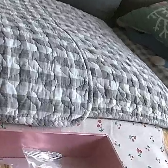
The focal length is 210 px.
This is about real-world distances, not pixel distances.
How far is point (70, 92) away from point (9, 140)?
12.0 centimetres

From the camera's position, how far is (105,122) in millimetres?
329

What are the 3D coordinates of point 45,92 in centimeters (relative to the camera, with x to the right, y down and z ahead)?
(-4.9, 1.0, 26.9)

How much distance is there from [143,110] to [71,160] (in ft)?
0.636

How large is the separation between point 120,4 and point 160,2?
18.5 centimetres

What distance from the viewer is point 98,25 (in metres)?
0.666

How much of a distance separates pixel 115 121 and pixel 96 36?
26.0 cm

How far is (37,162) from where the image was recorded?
0.198 meters

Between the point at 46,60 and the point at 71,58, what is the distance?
0.045 m

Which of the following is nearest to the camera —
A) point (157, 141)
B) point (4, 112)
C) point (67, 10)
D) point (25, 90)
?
point (4, 112)

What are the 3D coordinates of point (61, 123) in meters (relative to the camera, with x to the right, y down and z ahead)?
(-0.030, 0.053, 0.275)

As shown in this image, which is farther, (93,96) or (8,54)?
(93,96)

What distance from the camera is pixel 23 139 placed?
0.202 meters

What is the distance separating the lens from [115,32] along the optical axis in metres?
0.818

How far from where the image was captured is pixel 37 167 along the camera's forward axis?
0.193m

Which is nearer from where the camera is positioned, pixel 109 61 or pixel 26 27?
pixel 26 27

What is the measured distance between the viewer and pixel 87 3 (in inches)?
28.54

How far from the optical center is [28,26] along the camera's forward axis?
0.342 m

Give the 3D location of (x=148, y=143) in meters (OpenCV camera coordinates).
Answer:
(0.123, 0.106, 0.372)

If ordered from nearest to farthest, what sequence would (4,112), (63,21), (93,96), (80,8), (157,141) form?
(4,112) < (93,96) < (157,141) < (63,21) < (80,8)

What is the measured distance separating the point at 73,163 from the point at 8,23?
23.3 centimetres

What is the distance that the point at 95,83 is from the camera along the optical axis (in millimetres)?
334
